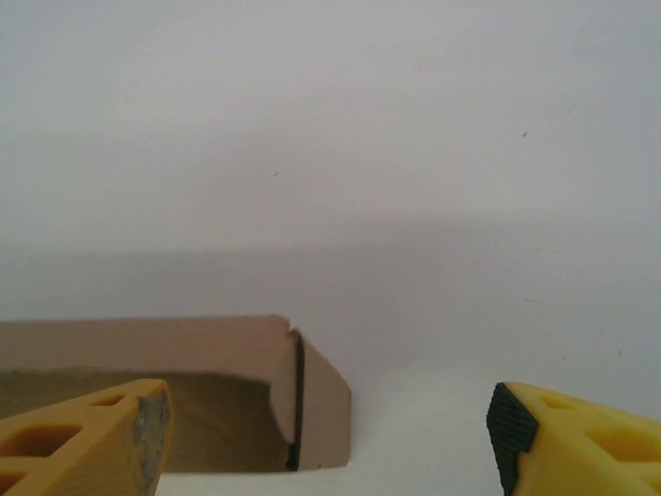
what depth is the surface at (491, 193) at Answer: 0.267 m
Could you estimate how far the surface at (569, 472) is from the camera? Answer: 0.065 m
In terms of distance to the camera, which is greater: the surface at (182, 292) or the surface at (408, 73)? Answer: The surface at (408, 73)
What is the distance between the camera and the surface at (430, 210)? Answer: 0.268 m
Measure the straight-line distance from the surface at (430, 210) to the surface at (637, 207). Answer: 0.122 m
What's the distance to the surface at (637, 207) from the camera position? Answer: 0.249 m
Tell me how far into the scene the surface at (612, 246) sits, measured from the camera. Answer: 0.242 m
